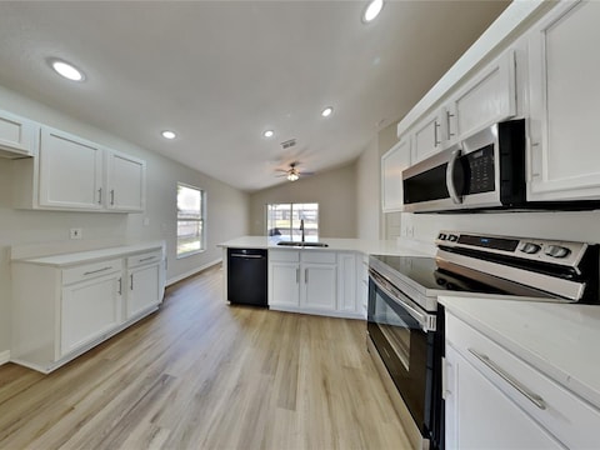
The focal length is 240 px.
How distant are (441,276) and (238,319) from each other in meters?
2.19

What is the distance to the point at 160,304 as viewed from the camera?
304 cm

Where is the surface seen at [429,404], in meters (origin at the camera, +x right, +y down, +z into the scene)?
(0.59, 0.84, 1.18)

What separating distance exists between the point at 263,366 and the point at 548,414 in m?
1.73

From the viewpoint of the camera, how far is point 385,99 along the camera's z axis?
3.15m

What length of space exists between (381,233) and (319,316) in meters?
2.38

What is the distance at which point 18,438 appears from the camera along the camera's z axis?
1.17 metres

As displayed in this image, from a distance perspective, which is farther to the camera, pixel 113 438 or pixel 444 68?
pixel 444 68

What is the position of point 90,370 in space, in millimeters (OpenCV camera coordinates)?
(-1673, 1151, 1735)

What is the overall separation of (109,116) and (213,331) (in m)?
2.54

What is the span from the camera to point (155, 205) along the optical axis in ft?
11.9

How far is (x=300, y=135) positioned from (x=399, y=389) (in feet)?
10.8

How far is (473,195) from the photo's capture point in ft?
4.10

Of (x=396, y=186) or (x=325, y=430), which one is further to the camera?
(x=396, y=186)

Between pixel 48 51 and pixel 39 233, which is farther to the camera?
pixel 39 233

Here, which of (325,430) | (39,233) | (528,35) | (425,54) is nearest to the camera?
(528,35)

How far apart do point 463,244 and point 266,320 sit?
6.85 feet

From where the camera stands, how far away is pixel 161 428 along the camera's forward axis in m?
1.31

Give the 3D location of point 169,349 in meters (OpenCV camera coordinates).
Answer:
(-1.22, 1.14, 2.08)

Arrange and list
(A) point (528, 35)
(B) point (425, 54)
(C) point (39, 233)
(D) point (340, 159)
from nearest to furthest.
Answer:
(A) point (528, 35), (C) point (39, 233), (B) point (425, 54), (D) point (340, 159)

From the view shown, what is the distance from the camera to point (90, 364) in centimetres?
181

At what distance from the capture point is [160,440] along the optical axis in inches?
48.8

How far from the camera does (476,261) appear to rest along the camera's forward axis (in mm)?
1517
